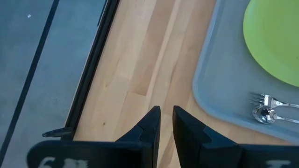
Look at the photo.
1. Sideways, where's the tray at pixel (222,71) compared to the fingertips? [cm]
Right: 14.2 cm
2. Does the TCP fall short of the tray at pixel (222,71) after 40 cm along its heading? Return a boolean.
False
